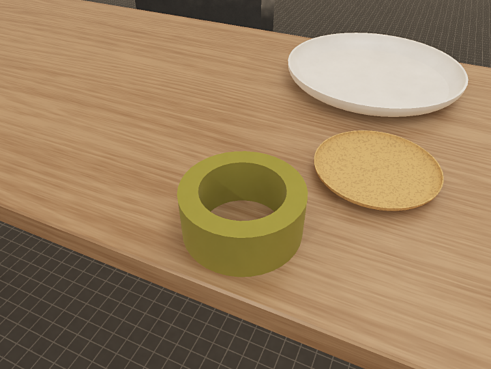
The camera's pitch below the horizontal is 40°.
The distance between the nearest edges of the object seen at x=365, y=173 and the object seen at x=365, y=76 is 3.4 cm.
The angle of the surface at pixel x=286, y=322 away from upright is 0°.
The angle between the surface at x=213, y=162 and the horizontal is 0°.
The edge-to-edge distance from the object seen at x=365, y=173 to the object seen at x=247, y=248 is 4.2 cm.
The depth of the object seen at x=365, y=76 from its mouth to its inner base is 2.1 cm.
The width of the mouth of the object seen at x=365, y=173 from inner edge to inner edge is 13.1 cm.
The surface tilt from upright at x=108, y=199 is 90°.
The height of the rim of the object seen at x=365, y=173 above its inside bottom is 1.0 cm.
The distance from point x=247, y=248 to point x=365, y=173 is 18.8 cm.
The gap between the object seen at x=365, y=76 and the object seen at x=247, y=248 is 17.4 cm.
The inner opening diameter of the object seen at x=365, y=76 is 24.5 cm.
